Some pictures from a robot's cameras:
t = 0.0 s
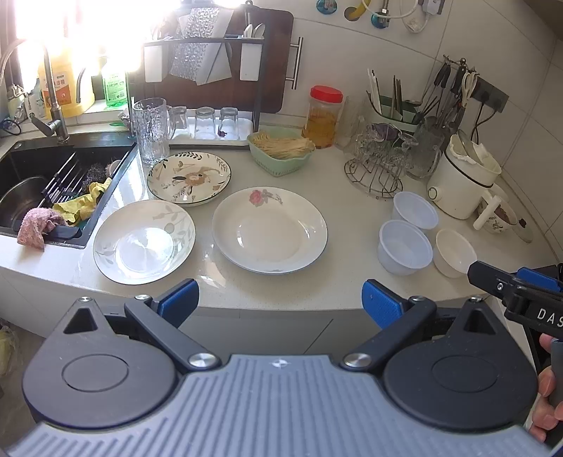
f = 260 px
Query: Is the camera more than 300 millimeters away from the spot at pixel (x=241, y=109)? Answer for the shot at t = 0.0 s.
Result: yes
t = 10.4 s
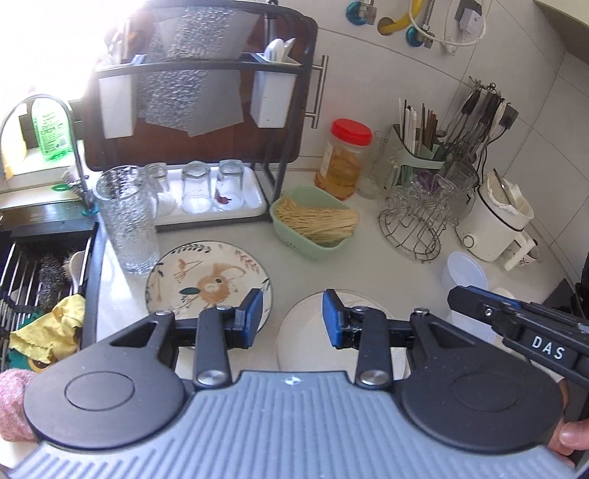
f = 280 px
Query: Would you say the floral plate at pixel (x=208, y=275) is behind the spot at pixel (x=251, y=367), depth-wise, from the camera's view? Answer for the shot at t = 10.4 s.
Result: yes
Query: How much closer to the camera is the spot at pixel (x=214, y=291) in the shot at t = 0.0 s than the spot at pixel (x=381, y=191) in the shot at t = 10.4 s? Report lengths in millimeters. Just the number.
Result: 239
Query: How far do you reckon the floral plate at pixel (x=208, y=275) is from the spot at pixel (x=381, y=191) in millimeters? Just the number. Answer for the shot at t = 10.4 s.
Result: 431
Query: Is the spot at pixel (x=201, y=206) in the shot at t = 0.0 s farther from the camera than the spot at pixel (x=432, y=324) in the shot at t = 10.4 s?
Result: yes
